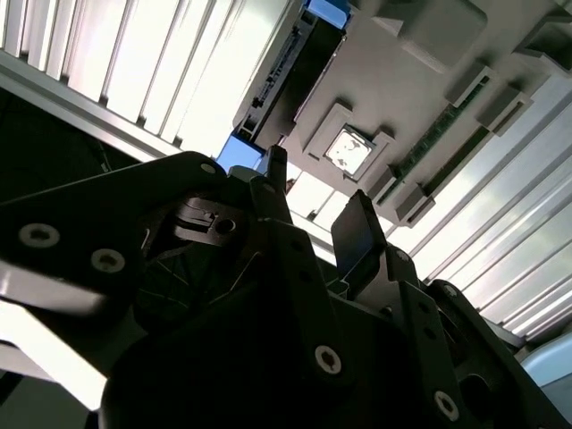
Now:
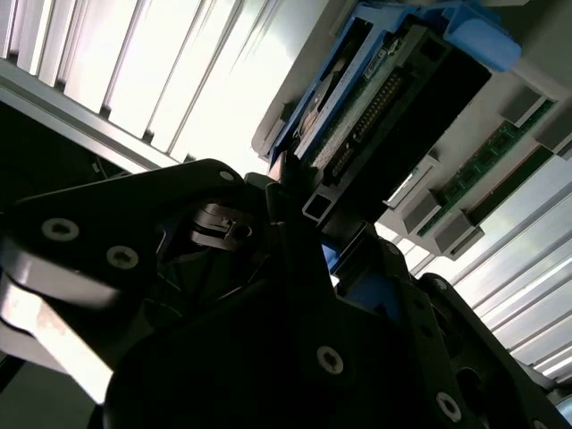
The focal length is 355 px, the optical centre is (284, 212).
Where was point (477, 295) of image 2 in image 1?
[439, 260]
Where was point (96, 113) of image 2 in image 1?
[96, 101]
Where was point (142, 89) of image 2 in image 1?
[135, 80]
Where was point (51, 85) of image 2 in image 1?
[57, 78]
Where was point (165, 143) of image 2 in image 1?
[156, 126]
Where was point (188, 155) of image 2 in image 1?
[176, 137]
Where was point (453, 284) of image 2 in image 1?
[417, 252]
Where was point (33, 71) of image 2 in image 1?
[41, 68]
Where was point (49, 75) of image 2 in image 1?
[55, 70]
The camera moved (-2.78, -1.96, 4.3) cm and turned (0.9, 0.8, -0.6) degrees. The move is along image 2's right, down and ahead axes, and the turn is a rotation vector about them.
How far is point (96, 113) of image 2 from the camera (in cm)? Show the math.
Match in image 1: (96, 101)
Lens distortion: small
Corrected for the turn = (96, 101) rotated by (-0.9, -0.8, 0.6) degrees = (92, 104)
Shift in y = 104 − 113 = -9 px, too small to triangulate
Depth by eye ≈ 29.9 cm
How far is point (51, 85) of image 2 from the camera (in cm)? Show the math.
Match in image 1: (57, 78)
Lens distortion: small
Corrected for the turn = (57, 78) rotated by (-0.9, -0.8, 0.6) degrees = (53, 81)
Shift in y = 81 − 85 = -4 px, too small to triangulate
Depth by eye ≈ 28.9 cm
